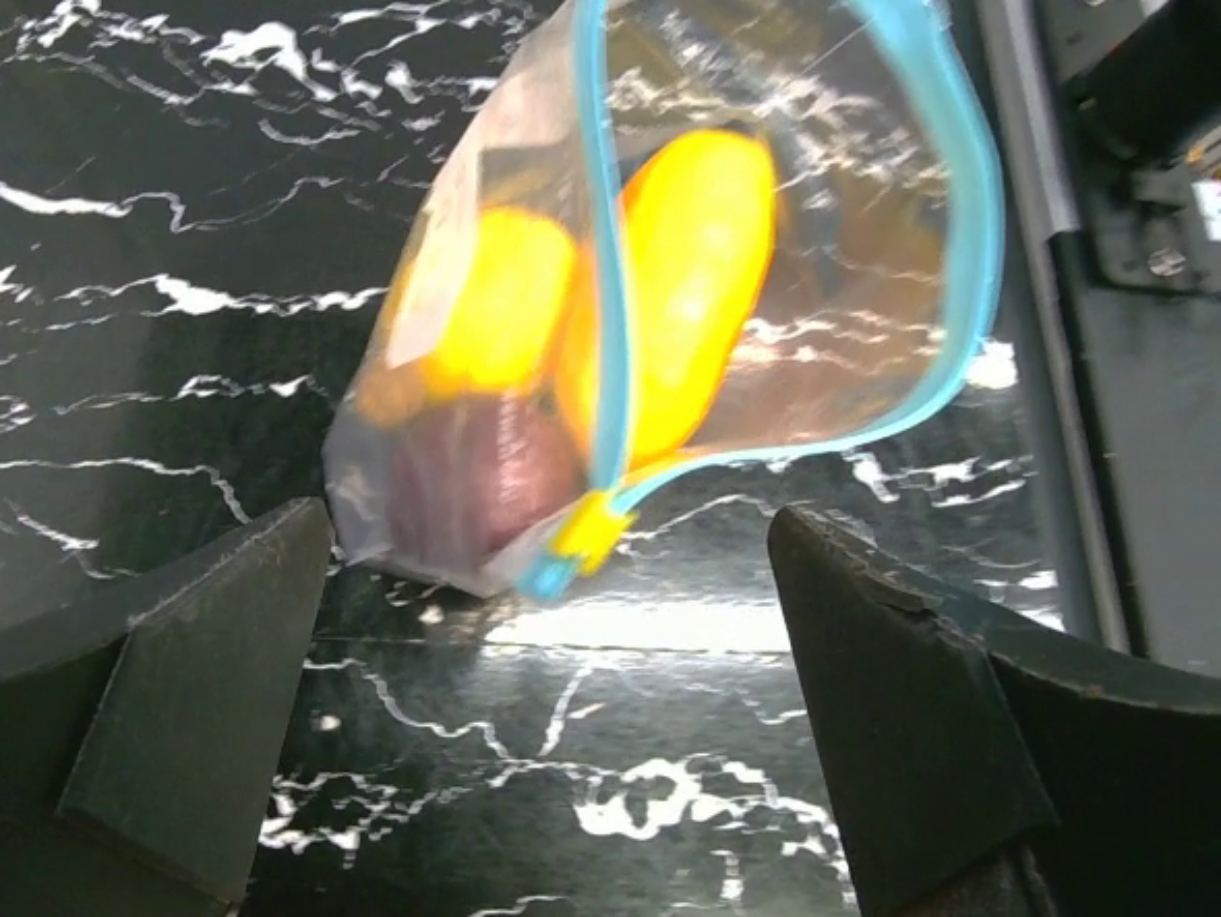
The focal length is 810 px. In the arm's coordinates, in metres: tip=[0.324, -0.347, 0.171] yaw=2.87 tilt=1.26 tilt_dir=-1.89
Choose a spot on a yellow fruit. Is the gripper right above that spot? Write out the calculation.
Yellow fruit: pixel (698, 203)
Where the gripper would land: (488, 640)
Error right in the image ≈ 0.053 m
Error up in the image ≈ 0.121 m
Image right, in the arm's axes = (cos(yaw), sin(yaw)) = (cos(2.87), sin(2.87)) = (-0.963, 0.268)
Image up, in the arm's axes = (-sin(yaw), cos(yaw)) = (-0.268, -0.963)
Move = error right × image right + error up × image up = 0.053 × (-0.963, 0.268) + 0.121 × (-0.268, -0.963) = (-0.083, -0.102) m
Goal = tip + move = (0.324, -0.347) + (-0.083, -0.102) = (0.241, -0.449) m
Length of the move = √((-0.083)² + (-0.102)²) = 0.132 m
Lined up (within 0.02 m)? 0.132 ≥ 0.02, so no
